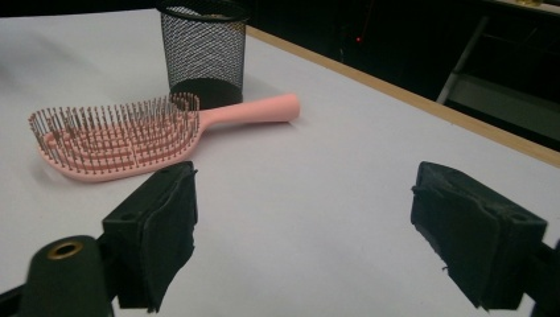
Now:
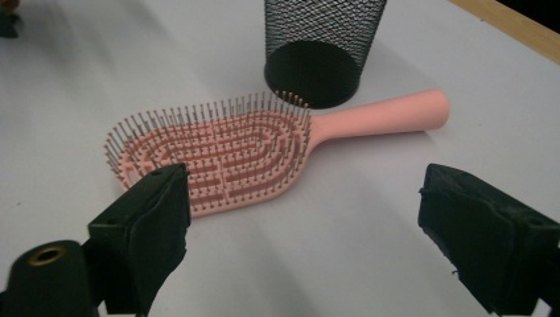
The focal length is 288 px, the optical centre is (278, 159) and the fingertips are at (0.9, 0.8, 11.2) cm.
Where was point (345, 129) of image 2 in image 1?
[227, 116]
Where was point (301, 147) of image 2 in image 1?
[195, 128]
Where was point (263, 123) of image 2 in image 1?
[166, 118]
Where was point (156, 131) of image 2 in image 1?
[76, 121]
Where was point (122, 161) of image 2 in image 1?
[46, 140]
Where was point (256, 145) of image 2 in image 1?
[161, 130]
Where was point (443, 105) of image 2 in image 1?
[295, 101]
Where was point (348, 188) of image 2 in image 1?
[233, 154]
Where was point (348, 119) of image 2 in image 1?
[230, 110]
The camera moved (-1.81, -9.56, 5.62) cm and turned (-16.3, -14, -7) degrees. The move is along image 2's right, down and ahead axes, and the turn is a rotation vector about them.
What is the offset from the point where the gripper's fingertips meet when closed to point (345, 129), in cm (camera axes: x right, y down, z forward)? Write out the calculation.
Match in image 1: (227, 116)
Lens distortion: small
Corrected for the turn = (227, 116) rotated by (16.3, 14, 7) degrees = (308, 25)
Disparity in y = 25 − 129 = -104 px
Pixels from centre = 25 − 159 = -134 px
Depth = (focal length × move down − pixels from centre × move ahead) / disparity = (288 × (-9.56) − (-134) × 5.62) / (-104) = (-2753.28 − (-753.08)) / (-104) = -2000.2 / (-104) = 19.2 cm
Right of the camera = (x − centre x) × depth / focal length = (345 − 278) × 19.2 / 288 = 4.5 cm
Down from the camera = (y − centre y) × depth / focal length = (129 − 159) × 19.2 / 288 = -2.0 cm
Offset = (right, down, depth) − fingertips = (4.5, -2.0, 19.2) − (0.9, 0.8, 11.2) = (3.6, -2.8, 8.0) cm
Between the fingers? no
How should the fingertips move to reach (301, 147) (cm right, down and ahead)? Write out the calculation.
Match in image 1: (195, 128)
Lens distortion: small
Corrected for the turn = (195, 128) rotated by (16.3, 14, 7) degrees = (274, 37)
Disparity in y = 37 − 147 = -110 px
Pixels from centre = 37 − 159 = -122 px
Depth = (focal length × move down − pixels from centre × move ahead) / disparity = (288 × (-9.56) − (-122) × 5.62) / (-110) = (-2753.28 − (-685.64)) / (-110) = -2067.64 / (-110) = 18.8 cm
Right of the camera = (x − centre x) × depth / focal length = (301 − 278) × 18.8 / 288 = 1.5 cm
Down from the camera = (y − centre y) × depth / focal length = (147 − 159) × 18.8 / 288 = -0.8 cm
Offset = (right, down, depth) − fingertips = (1.5, -0.8, 18.8) − (0.9, 0.8, 11.2) = (0.6, -1.6, 7.6) cm
Between the fingers? no
